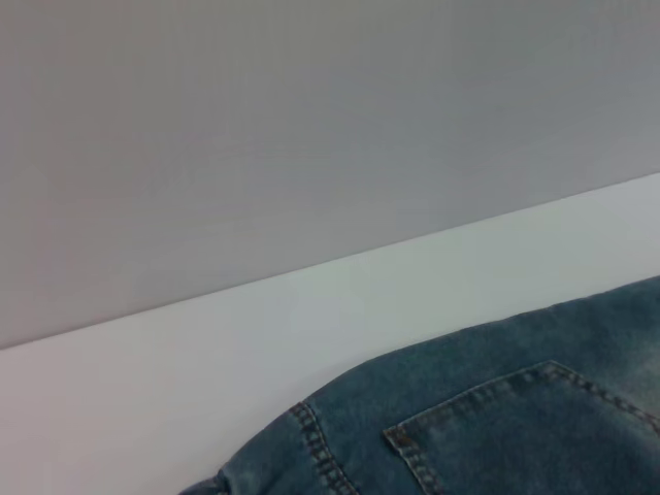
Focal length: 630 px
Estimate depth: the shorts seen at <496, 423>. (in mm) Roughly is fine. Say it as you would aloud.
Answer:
Three hundred twenty millimetres
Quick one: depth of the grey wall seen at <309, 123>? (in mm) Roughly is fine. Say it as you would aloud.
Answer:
Three hundred sixty-two millimetres
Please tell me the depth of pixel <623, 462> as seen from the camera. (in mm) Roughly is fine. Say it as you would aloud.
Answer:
Three hundred two millimetres
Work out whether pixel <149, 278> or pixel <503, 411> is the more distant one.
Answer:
Pixel <149, 278>
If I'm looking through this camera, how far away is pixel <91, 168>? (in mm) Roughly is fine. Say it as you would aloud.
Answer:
Three hundred thirty-four millimetres
